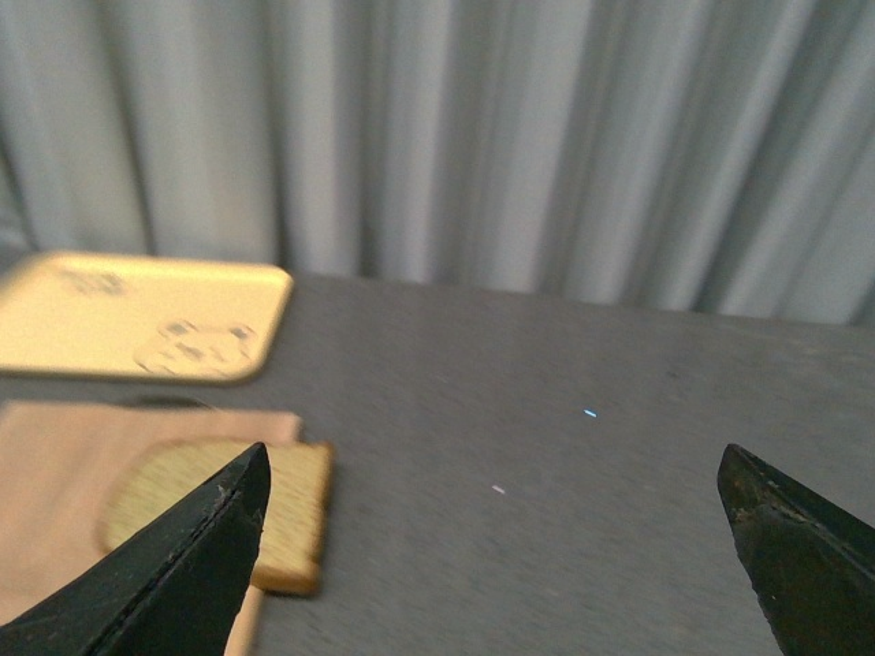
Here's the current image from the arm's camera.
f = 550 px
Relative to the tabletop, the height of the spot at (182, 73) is 23.7 centimeters.
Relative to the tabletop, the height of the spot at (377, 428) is 0.0 centimeters.
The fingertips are 27.1 centimeters off the tabletop.
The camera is 34.4 centimeters above the tabletop.
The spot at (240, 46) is 26.7 centimeters above the tabletop.
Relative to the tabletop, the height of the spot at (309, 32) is 28.7 centimeters.
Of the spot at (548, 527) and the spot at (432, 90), the spot at (432, 90) is higher.
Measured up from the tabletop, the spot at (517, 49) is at 28.9 centimeters.
